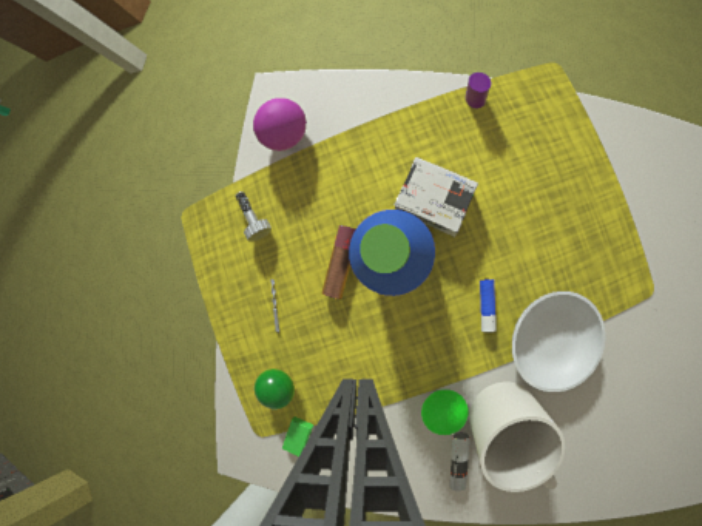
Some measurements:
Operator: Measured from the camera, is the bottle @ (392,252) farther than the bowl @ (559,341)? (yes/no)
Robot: no
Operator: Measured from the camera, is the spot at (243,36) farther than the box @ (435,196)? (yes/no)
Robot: yes
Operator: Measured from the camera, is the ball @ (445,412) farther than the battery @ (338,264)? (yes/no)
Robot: no
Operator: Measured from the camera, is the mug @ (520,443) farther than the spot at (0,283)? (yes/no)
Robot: no
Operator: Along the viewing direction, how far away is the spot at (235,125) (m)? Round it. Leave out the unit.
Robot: 1.10
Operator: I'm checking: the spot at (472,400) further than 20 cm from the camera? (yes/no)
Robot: yes
